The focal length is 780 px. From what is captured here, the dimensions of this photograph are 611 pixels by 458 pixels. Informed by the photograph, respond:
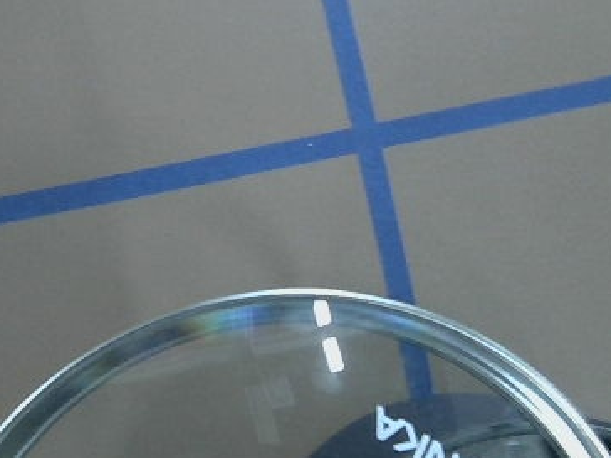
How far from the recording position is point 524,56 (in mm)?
317

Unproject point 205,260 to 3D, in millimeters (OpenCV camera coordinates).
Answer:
(-38, 12, 298)

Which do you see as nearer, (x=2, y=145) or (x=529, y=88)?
(x=2, y=145)

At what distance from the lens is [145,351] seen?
0.214 m

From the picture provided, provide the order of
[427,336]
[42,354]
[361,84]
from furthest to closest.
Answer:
1. [361,84]
2. [42,354]
3. [427,336]

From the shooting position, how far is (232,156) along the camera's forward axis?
30.1cm

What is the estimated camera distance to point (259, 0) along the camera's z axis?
1.004ft

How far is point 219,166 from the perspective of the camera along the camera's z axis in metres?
0.300

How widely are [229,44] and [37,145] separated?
0.083 m

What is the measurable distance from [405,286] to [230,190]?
0.255ft

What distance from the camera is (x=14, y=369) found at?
0.941ft

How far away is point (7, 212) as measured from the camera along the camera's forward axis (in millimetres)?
290

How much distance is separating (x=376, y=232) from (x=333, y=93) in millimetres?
57

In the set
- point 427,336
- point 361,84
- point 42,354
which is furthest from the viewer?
point 361,84

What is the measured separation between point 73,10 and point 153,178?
0.071 meters

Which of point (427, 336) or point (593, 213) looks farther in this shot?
point (593, 213)

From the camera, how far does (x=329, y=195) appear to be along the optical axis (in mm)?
305

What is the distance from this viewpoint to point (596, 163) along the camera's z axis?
319mm

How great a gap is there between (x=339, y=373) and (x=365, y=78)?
0.130 m

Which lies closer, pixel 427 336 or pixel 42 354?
pixel 427 336

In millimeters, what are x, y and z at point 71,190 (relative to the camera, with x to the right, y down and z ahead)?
(-89, -15, 293)

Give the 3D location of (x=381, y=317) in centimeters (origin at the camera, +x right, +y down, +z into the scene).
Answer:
(2.1, 2.5, 21.5)
